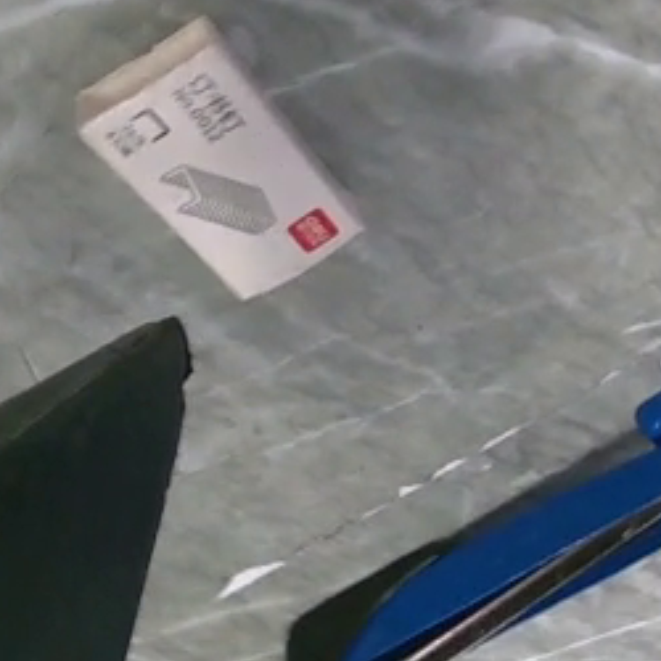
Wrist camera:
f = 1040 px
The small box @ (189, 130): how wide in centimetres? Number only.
3.1

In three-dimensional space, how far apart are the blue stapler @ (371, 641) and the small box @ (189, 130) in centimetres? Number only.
18.3

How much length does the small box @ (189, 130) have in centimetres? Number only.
5.5

